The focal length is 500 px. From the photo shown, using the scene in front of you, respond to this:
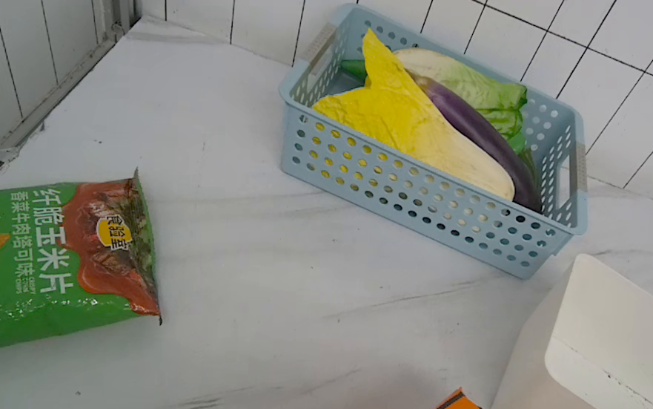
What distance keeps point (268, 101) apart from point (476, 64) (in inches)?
9.54

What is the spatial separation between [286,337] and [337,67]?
317 mm

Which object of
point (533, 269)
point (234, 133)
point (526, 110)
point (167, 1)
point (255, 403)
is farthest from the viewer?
point (167, 1)

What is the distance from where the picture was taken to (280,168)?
19.36 inches

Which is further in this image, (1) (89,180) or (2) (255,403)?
(1) (89,180)

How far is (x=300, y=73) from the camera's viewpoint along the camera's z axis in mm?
445

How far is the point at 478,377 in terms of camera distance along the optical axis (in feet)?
1.281

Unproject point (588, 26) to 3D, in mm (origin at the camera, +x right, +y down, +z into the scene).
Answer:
(295, -185, 536)

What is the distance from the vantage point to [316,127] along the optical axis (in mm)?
434

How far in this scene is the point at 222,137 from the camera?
50.0 cm

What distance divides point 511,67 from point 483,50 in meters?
0.040

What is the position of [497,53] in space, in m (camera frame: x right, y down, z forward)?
(0.204, -0.164, 0.574)

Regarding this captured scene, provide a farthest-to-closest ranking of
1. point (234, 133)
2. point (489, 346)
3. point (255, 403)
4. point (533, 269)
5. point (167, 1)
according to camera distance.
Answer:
1. point (167, 1)
2. point (234, 133)
3. point (533, 269)
4. point (489, 346)
5. point (255, 403)

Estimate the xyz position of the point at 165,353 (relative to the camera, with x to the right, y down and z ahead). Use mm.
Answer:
(-106, 96, 351)

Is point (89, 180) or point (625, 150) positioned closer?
point (89, 180)

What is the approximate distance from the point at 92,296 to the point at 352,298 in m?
0.187

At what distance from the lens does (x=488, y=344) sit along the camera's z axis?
414 mm

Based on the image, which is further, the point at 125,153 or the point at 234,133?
the point at 234,133

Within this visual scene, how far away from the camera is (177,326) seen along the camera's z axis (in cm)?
36.5

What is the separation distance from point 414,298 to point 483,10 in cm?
31.8

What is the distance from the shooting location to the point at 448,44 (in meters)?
0.578

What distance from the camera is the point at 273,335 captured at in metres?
0.376

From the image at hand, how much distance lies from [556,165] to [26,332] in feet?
1.588
